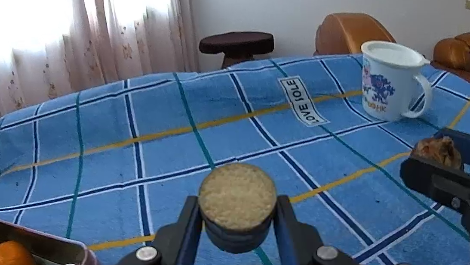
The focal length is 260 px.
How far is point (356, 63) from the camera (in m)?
0.417
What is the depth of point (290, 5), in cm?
214.6
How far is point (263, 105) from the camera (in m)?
0.357
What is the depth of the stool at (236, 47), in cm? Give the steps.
Real size ~ 51.9 cm
Edge pixels: (208, 53), (273, 40)
Size in pixels = sqrt((273 - 208)**2 + (53 - 40)**2) = 66 px
Depth = focal length * real size / size in pixels = 260 * 51.9 / 66 = 204.5 cm
